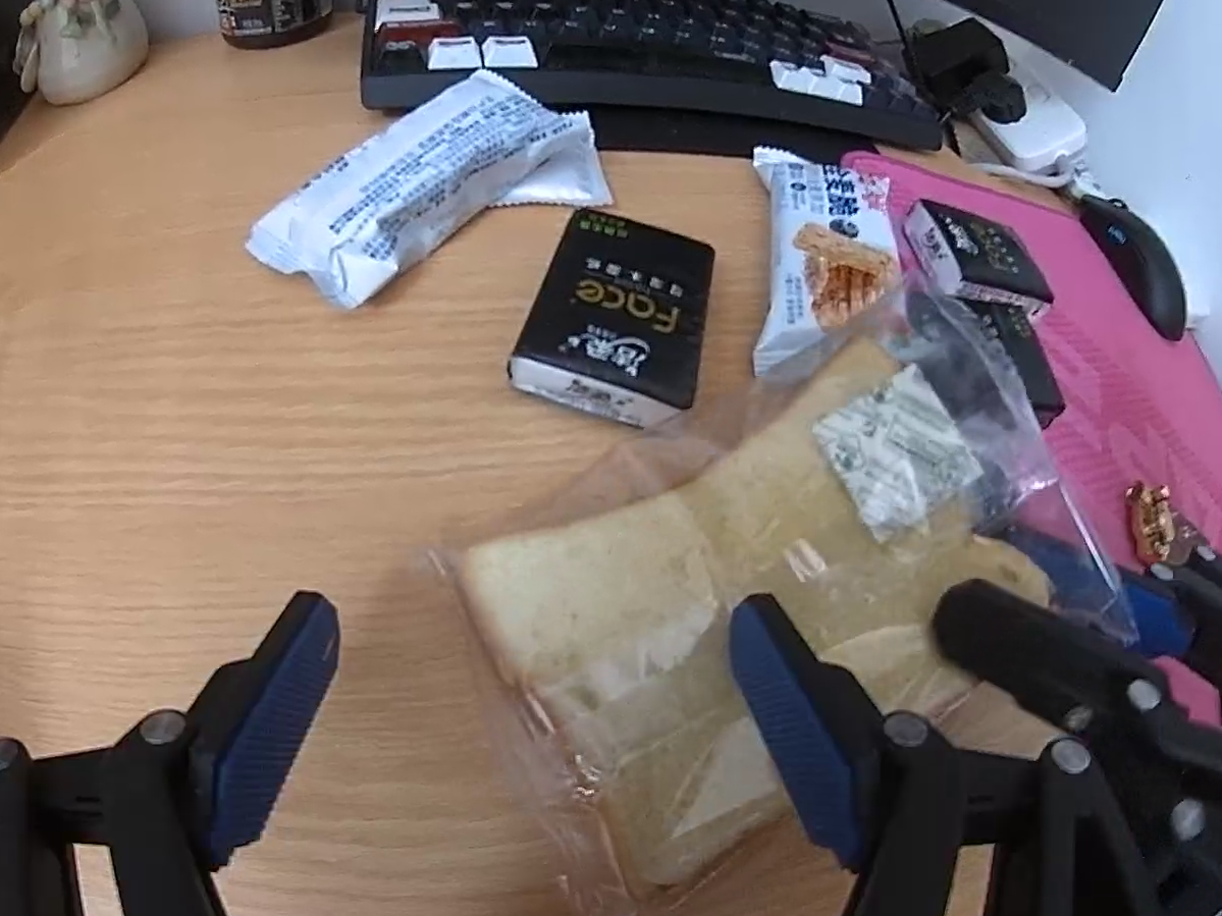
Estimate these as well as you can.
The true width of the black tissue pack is 2 inches.
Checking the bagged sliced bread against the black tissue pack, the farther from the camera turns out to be the black tissue pack.
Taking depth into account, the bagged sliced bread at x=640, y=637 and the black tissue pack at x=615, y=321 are 3 inches apart.
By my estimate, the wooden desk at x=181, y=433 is 6 inches from the camera.
